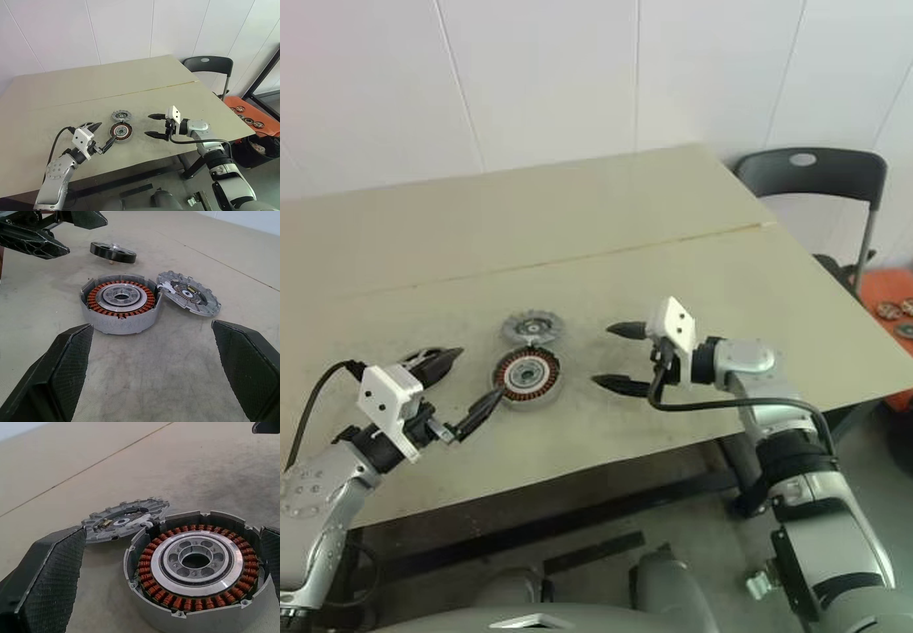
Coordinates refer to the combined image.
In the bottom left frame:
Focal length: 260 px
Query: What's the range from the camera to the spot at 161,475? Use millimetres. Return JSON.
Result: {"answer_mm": 320}
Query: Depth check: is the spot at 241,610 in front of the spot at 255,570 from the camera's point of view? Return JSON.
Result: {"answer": true}
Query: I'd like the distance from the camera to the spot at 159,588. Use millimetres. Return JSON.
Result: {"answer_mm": 155}
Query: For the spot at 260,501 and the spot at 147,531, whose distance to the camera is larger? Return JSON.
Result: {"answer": "spot at 260,501"}
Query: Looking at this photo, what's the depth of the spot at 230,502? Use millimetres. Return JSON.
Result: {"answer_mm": 249}
